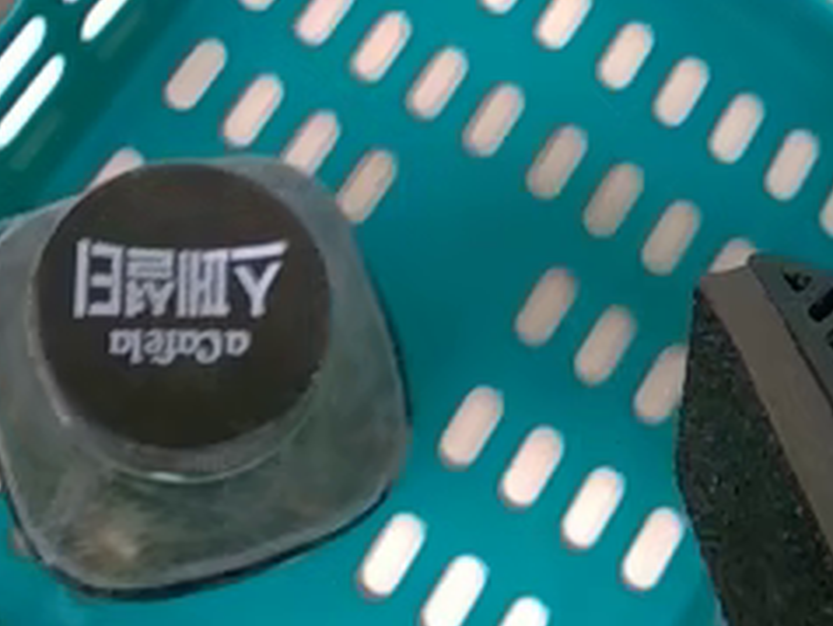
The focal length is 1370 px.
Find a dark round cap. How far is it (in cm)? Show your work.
Location: (183, 281)
Edge pixels: (36, 307), (327, 307)
Apparent span = 327 − 36 = 291 px
Real span ≈ 3.7 cm
Depth = focal length × real span / apparent span = 1370 × 3.7 / 291 = 17.4 cm
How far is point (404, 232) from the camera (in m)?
0.357
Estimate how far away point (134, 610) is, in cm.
32.2
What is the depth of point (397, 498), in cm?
33.7
